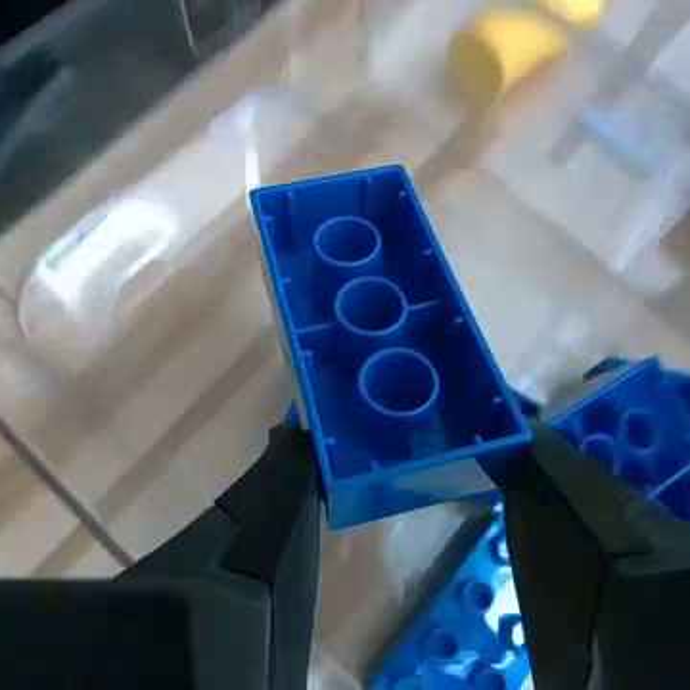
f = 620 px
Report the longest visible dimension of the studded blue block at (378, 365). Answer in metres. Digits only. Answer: 0.062
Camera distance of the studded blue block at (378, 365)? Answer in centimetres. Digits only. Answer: 10.0
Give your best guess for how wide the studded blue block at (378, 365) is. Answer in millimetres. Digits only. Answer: 30
